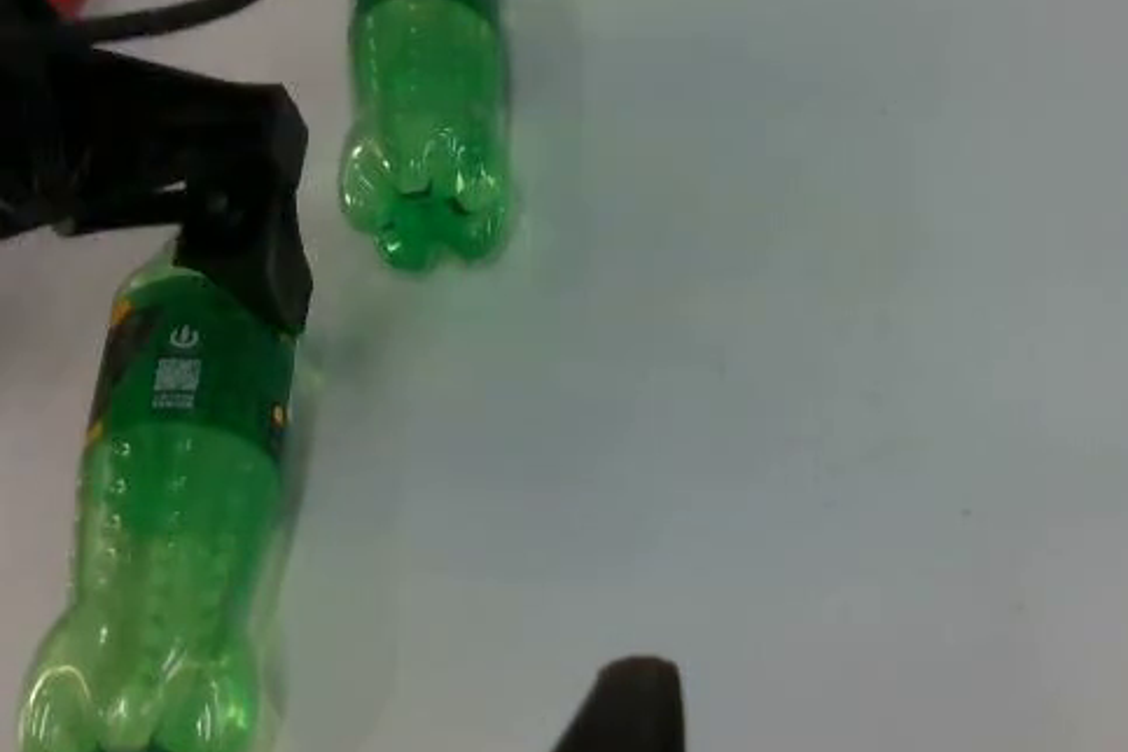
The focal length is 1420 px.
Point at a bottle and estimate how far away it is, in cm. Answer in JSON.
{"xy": [423, 190], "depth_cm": 51.4}
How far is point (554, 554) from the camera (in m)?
0.463
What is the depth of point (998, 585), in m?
0.450
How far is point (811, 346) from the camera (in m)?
0.517
